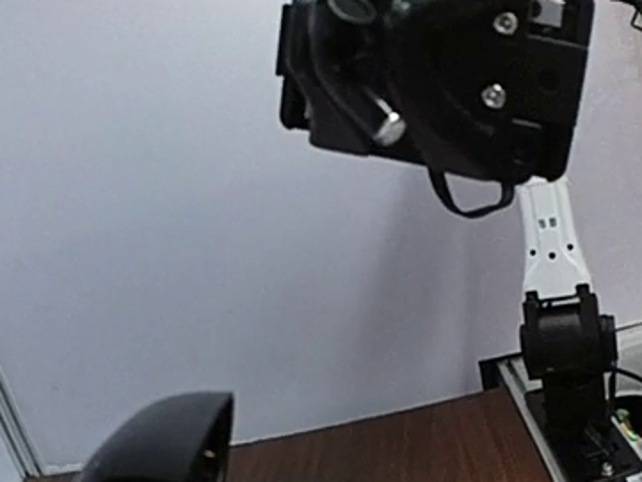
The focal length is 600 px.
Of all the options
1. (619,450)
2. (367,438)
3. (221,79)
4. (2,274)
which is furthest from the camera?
(2,274)

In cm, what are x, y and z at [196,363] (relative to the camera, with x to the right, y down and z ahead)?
(-16.8, 16.4, 78.1)

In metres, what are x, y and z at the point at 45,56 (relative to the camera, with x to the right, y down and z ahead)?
(-0.368, -0.258, 0.730)

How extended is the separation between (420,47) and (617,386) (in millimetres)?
597

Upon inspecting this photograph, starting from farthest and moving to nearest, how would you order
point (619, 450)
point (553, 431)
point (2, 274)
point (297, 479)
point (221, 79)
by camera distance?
point (2, 274) > point (221, 79) > point (297, 479) > point (553, 431) > point (619, 450)

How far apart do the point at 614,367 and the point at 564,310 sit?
0.073 m

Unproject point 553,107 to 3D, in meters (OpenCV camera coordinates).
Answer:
(0.071, -0.042, 0.173)

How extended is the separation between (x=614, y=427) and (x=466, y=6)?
0.507 m

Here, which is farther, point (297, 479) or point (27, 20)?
point (27, 20)

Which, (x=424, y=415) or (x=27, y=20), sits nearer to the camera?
(x=424, y=415)

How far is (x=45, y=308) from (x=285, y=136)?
418mm

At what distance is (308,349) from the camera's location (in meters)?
0.764

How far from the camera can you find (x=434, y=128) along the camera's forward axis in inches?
5.49

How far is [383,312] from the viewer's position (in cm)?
74.9

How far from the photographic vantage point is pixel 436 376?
0.757 metres

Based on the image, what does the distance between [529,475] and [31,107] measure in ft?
2.465

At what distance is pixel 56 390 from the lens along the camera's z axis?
0.809 meters

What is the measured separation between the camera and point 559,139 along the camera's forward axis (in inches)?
6.99

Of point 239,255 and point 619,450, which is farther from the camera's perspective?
point 239,255

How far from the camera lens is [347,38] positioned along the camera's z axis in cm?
10.8

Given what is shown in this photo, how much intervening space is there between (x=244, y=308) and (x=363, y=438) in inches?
8.95

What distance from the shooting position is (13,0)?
0.720 meters

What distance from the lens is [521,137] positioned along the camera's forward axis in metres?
0.172
